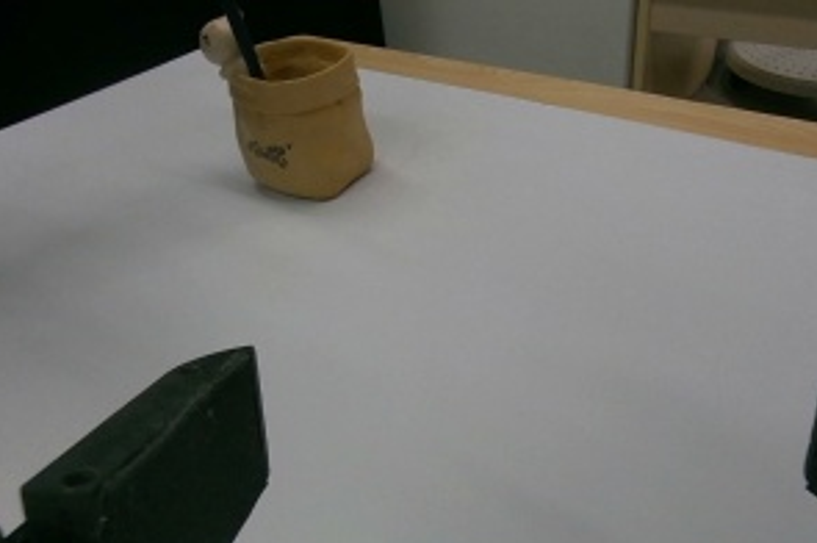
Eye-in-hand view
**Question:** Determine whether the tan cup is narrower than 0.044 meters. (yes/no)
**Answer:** No

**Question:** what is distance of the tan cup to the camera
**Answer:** Around 0.351 meters

